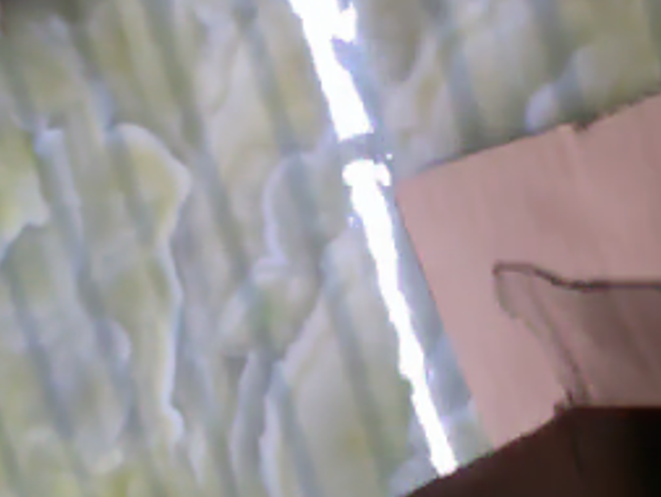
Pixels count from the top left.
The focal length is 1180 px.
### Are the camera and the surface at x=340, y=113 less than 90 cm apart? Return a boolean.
True

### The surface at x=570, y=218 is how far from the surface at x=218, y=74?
About 15.4 cm.

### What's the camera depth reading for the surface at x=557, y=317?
About 23.8 cm.

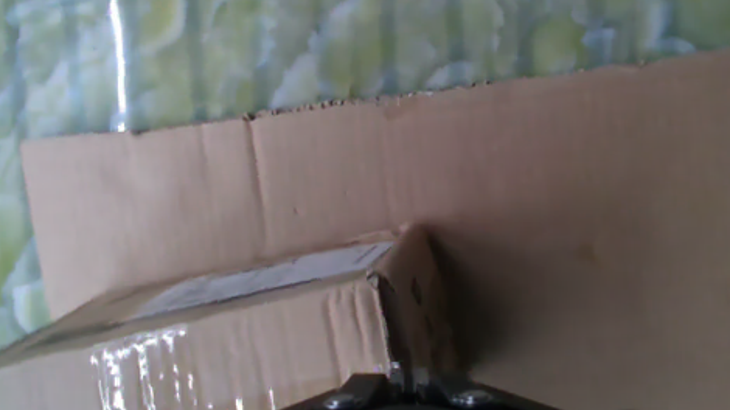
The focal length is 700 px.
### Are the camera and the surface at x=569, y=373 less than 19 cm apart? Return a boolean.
False

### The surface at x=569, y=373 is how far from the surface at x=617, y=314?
About 4.3 cm.

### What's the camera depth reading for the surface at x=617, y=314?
About 38.0 cm.

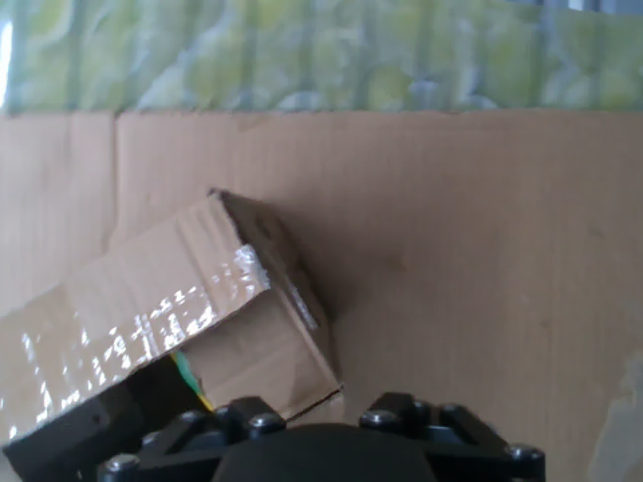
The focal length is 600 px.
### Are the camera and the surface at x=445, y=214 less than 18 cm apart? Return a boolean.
False

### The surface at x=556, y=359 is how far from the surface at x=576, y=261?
About 6.7 cm.

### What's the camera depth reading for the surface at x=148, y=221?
About 40.5 cm.

